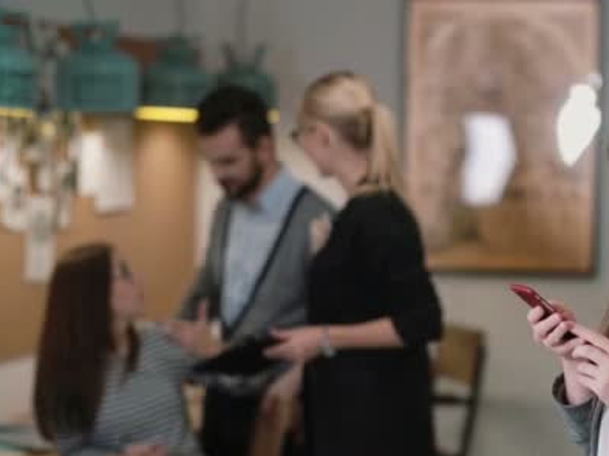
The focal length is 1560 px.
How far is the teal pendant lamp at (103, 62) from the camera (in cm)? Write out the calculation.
Opposite edges: (98, 22), (98, 113)
True size: about 24.3 cm
Size in the image = 113 - 22 = 91 px
Distance = focal length * true size / size in the image = 1560 * 24.3 / 91 = 416.6 cm
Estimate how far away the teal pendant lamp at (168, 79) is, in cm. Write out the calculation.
Opposite edges: (178, 34), (178, 123)
True size: about 26.6 cm
Size in the image = 123 - 34 = 89 px
Distance = focal length * true size / size in the image = 1560 * 26.6 / 89 = 466.2 cm
